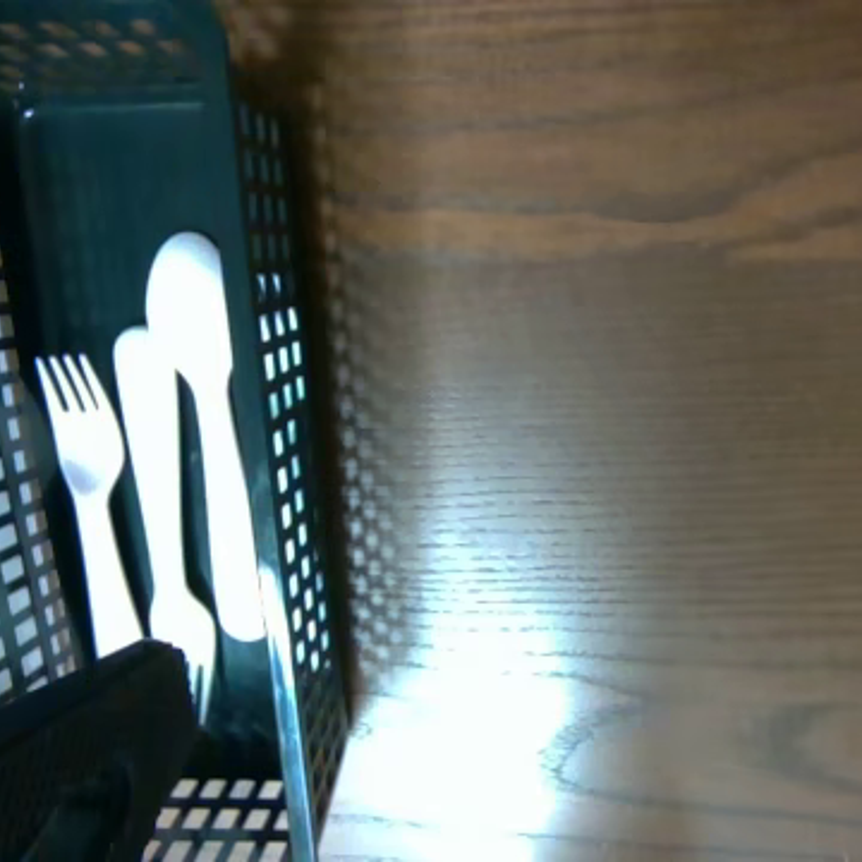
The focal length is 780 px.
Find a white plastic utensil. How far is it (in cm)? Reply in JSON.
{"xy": [185, 288], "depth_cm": 28.0}
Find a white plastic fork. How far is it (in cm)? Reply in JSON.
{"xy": [85, 427], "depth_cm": 29.3}
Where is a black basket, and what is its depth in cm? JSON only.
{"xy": [25, 135], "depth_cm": 27.3}
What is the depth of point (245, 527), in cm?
29.8
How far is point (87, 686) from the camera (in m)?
0.08
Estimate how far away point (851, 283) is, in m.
0.28
